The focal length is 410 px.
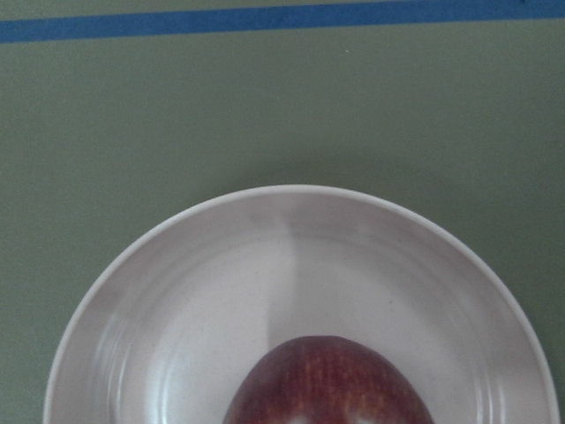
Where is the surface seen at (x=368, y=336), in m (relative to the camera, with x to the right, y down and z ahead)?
(0.037, 0.053, 0.176)

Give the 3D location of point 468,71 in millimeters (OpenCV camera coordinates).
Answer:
(80, -61, 176)

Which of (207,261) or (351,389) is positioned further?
(207,261)

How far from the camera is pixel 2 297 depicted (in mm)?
190

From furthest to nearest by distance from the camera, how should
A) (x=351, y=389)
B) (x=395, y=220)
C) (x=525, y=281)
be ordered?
(x=525, y=281), (x=395, y=220), (x=351, y=389)

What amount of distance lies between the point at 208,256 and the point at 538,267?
0.143 m

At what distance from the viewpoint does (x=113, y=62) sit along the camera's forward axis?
7.20 inches

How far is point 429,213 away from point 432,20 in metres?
0.083

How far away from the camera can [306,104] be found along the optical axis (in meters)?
0.180

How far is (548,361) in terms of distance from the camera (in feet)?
0.587

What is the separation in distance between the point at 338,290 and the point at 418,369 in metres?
0.047

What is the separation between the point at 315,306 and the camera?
0.178 m

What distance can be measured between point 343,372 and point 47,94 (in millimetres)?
172

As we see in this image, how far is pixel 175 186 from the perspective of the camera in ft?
0.604

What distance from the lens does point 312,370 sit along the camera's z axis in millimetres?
124

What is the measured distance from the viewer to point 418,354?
0.174m

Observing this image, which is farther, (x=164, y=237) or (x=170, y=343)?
(x=170, y=343)

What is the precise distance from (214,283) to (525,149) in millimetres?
147

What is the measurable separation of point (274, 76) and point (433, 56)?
0.227 feet

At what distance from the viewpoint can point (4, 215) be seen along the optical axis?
0.617 ft

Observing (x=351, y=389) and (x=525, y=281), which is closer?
(x=351, y=389)

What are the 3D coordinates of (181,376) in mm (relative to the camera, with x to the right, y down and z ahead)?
(-45, 72, 182)

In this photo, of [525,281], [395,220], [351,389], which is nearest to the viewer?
[351,389]
